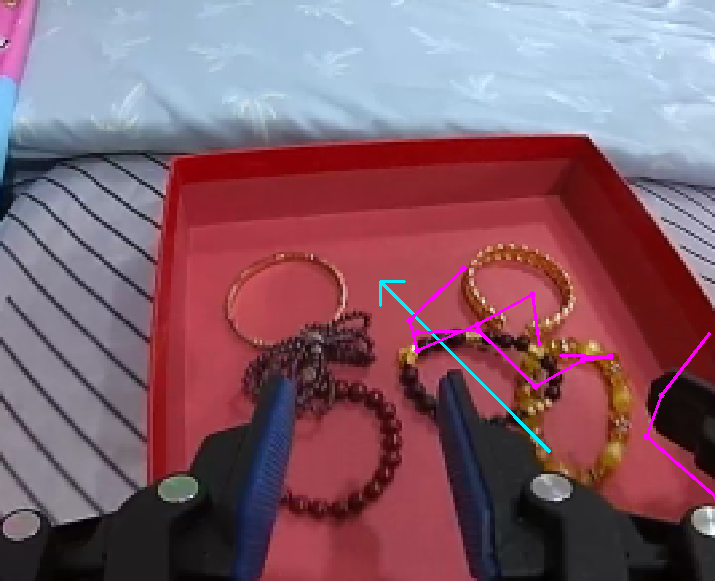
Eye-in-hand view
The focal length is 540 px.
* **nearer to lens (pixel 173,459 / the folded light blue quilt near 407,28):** pixel 173,459
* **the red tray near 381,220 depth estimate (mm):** 303
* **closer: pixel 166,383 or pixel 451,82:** pixel 166,383
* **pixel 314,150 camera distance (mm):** 268
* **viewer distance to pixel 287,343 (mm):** 233
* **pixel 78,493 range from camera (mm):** 193
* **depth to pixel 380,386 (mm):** 237
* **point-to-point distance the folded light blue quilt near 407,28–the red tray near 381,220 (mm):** 195
